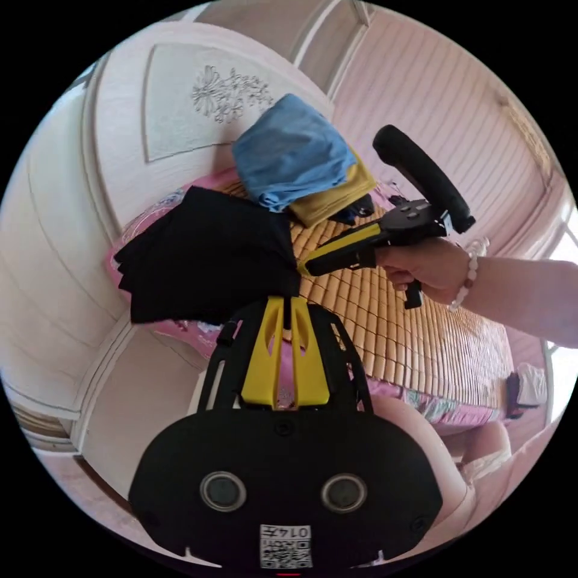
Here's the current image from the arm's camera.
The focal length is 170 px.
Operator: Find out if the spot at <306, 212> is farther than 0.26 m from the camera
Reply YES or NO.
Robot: YES
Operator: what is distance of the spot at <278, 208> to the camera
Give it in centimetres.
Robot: 41.0 cm
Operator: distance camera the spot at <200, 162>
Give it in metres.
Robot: 0.410 m
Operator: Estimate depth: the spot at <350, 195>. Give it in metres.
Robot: 0.447 m
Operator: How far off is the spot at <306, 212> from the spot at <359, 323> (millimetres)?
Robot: 342 mm
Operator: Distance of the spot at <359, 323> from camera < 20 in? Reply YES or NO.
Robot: YES
